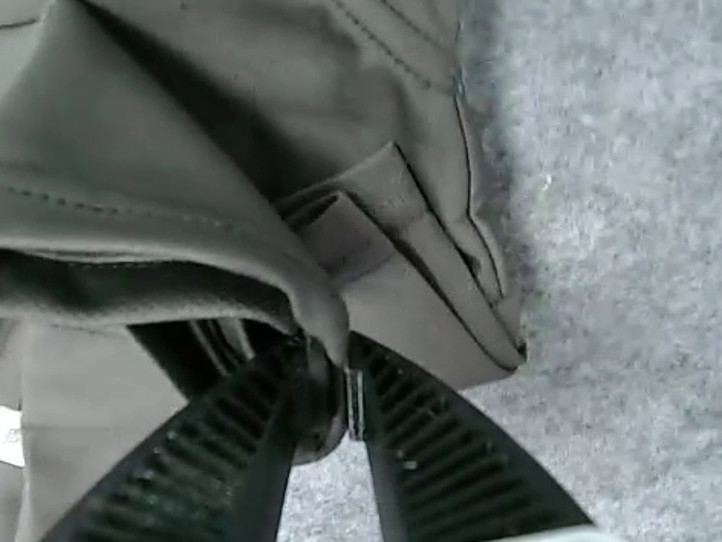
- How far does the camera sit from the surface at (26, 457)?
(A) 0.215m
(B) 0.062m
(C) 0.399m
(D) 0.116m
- A
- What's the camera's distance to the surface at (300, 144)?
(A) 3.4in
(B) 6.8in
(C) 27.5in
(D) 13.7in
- B
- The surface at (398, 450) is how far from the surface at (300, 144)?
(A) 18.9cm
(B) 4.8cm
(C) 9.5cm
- C
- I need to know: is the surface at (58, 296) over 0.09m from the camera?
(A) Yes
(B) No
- A
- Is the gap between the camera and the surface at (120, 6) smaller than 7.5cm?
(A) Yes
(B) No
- B
